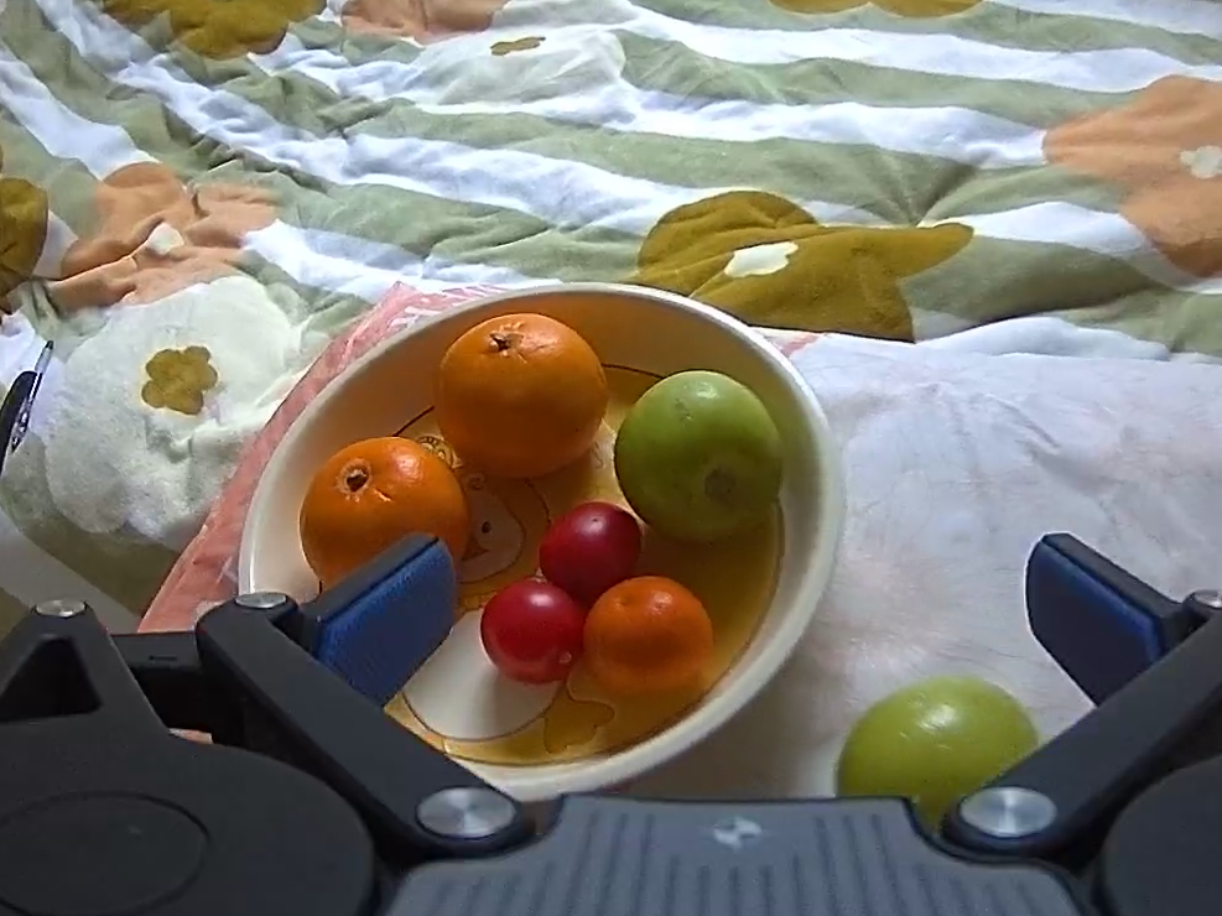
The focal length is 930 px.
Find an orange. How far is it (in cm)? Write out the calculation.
Position in the image: (519, 395)
Opposite edges: (440, 369), (600, 422)
Apparent size = √((600 − 440)² + (422 − 369)²) = 169 px
Physical size ≈ 5.8 cm
Depth = focal length × physical size / apparent size = 930 × 5.8 / 169 = 31.9 cm
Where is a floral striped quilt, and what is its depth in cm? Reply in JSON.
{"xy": [223, 121], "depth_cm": 92.5}
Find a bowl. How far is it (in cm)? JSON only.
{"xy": [546, 742], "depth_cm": 25.0}
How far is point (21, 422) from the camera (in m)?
0.626
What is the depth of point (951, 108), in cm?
82.1
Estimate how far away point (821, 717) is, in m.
0.257
